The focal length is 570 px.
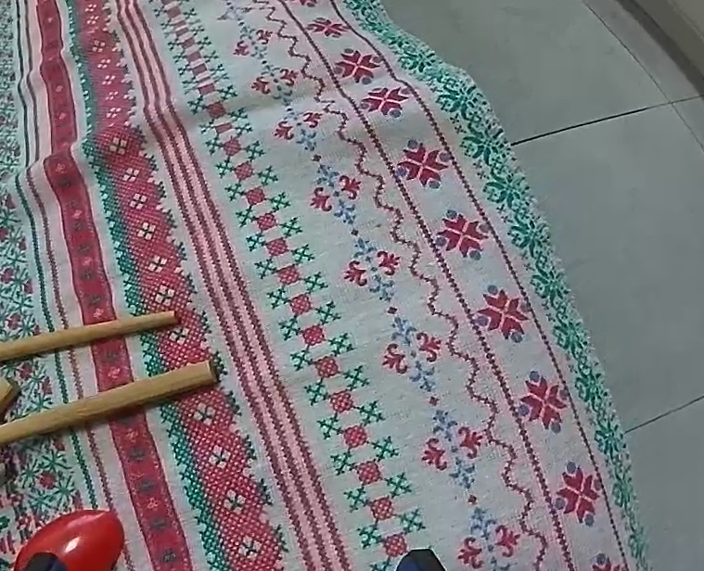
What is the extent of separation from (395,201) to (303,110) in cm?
5.2

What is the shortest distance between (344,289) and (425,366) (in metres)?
0.035

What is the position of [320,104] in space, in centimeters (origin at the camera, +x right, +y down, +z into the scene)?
(-0.9, -6.8, 20.8)

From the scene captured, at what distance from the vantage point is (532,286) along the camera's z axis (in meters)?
0.179

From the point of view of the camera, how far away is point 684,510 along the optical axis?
0.424 metres

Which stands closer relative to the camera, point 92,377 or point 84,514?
point 84,514

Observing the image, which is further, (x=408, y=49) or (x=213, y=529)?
(x=408, y=49)

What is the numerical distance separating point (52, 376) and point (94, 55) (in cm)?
17.0

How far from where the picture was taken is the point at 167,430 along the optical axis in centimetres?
17.2

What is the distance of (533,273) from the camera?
0.182 meters

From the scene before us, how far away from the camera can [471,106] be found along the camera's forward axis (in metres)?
0.193

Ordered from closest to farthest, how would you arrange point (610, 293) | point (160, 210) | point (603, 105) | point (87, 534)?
point (87, 534) < point (160, 210) < point (610, 293) < point (603, 105)

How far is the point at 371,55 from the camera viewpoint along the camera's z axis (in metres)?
0.217

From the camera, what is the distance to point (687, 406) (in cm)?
45.7

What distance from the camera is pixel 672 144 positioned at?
0.559 meters

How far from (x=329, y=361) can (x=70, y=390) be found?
0.094 meters

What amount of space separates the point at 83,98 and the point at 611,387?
458 mm

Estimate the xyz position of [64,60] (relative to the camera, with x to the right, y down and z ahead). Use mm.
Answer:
(-139, -125, 256)

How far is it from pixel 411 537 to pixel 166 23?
0.818ft

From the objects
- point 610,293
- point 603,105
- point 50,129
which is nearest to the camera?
point 50,129

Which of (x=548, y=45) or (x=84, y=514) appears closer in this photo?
(x=84, y=514)

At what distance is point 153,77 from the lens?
236mm

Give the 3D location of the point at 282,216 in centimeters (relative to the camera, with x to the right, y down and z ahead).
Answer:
(-2.3, -2.4, 19.6)
